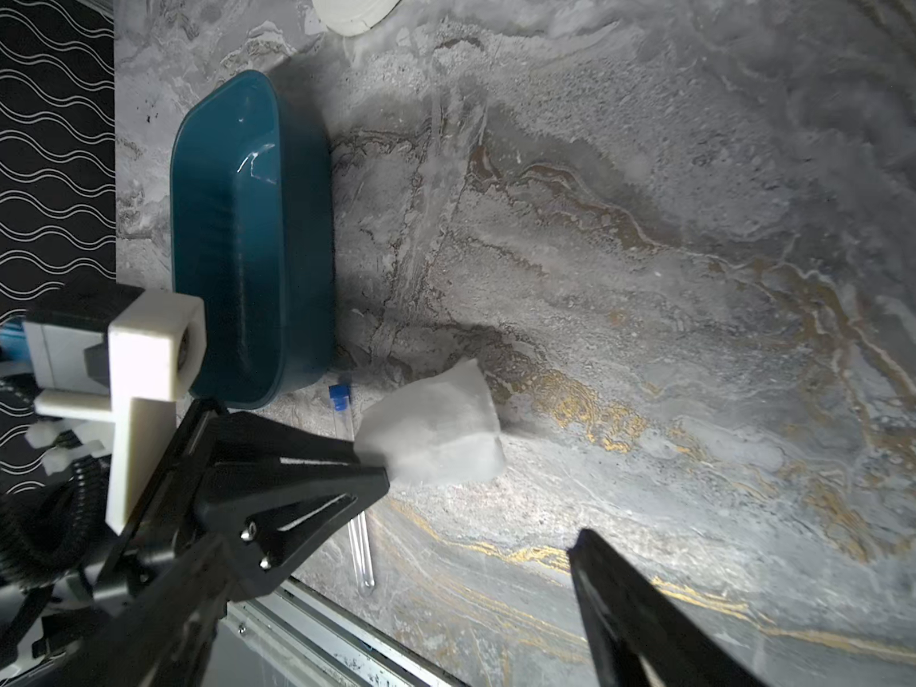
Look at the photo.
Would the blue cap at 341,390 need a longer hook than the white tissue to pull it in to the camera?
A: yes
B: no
A
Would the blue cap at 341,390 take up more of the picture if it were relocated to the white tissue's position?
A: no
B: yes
B
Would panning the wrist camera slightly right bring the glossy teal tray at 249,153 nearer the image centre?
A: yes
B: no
B
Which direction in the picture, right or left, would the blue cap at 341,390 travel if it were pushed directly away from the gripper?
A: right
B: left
B
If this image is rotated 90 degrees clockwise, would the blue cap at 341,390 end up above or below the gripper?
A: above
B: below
A
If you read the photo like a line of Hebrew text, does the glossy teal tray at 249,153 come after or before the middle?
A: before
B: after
B
